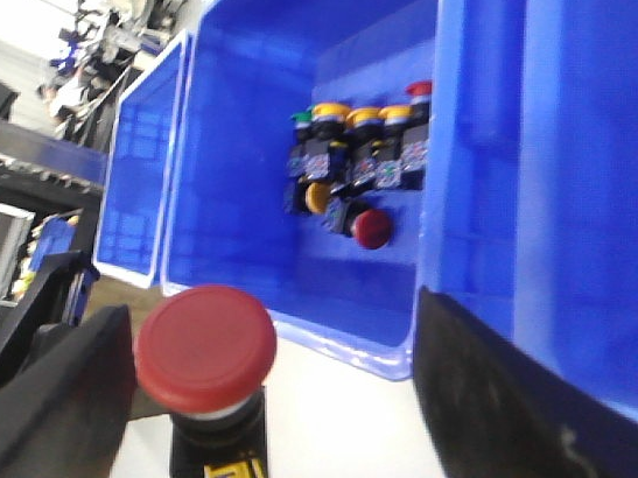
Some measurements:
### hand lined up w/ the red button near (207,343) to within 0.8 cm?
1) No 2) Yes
1) No

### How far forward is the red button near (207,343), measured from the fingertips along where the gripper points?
0.6 in

